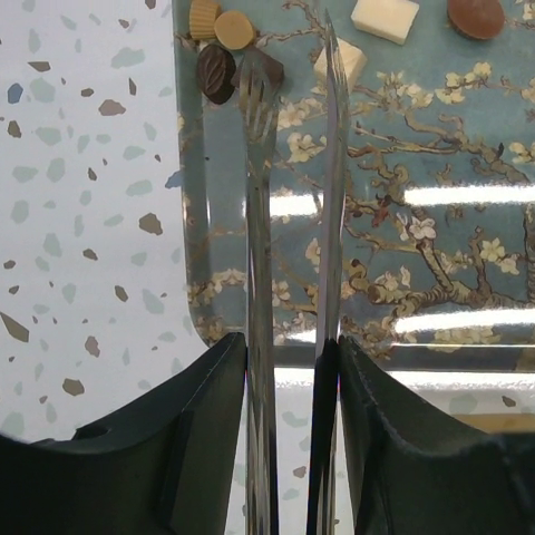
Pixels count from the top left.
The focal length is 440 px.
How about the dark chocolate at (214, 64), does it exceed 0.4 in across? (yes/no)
yes
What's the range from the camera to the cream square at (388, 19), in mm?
Looks like 260 mm.
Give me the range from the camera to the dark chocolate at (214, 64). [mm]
280 mm.
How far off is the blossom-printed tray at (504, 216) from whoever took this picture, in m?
Its depth is about 0.275 m.
